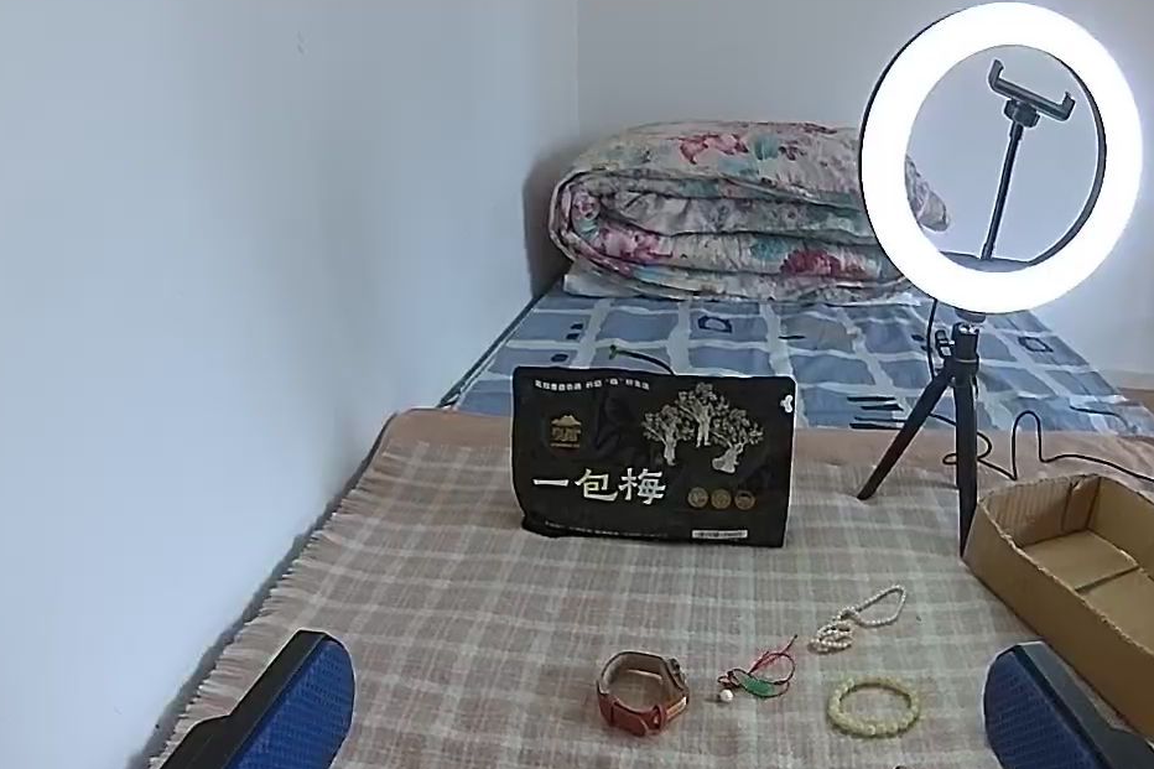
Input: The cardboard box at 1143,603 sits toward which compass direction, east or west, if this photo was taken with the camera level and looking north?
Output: east
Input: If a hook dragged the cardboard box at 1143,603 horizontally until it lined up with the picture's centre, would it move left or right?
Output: left
